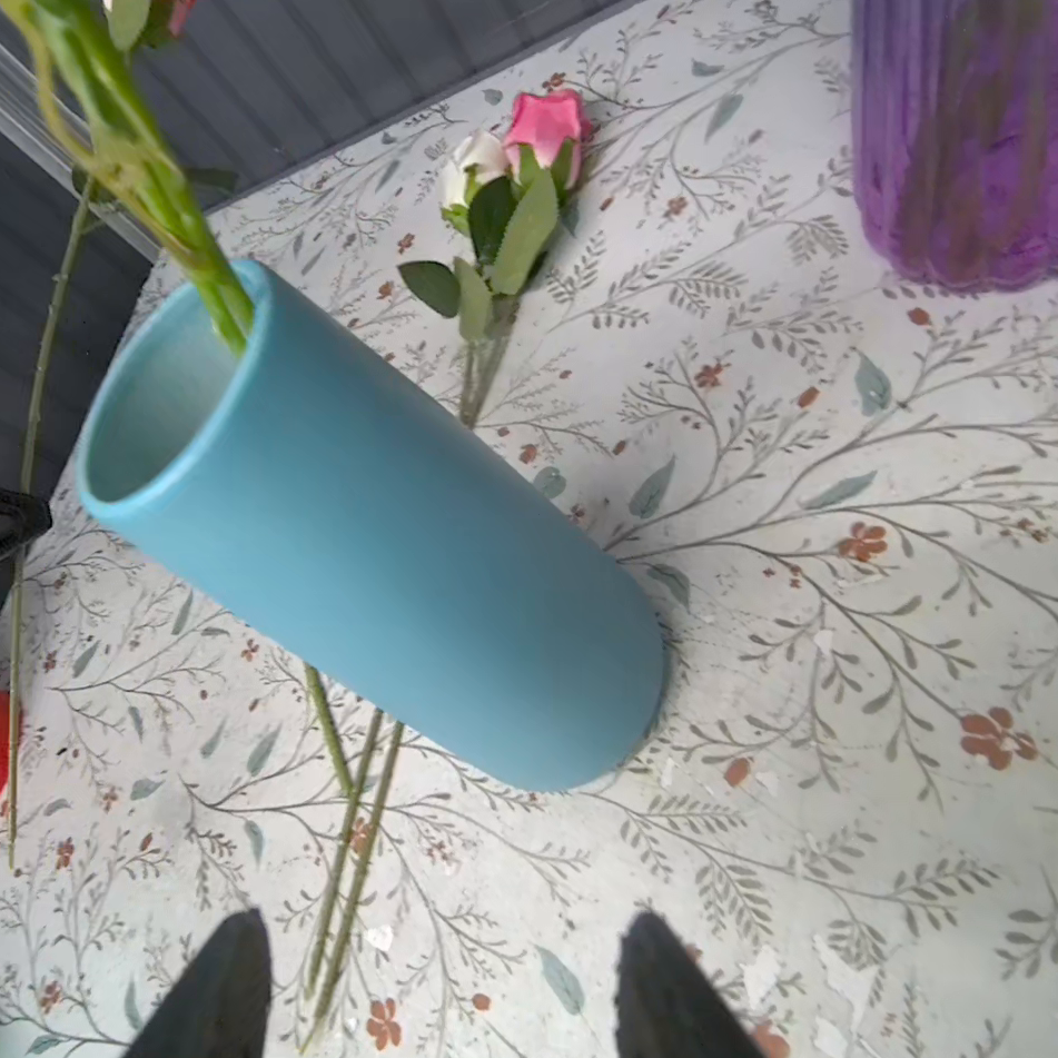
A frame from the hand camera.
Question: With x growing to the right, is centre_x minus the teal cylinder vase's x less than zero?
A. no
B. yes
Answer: A. no

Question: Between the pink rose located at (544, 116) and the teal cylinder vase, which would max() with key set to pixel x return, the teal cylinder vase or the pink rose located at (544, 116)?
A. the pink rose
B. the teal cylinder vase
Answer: A. the pink rose

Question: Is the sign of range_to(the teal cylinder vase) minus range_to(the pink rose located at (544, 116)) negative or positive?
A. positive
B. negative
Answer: B. negative

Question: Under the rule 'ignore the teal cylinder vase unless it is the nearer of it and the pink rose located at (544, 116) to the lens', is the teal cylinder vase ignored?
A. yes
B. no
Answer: B. no

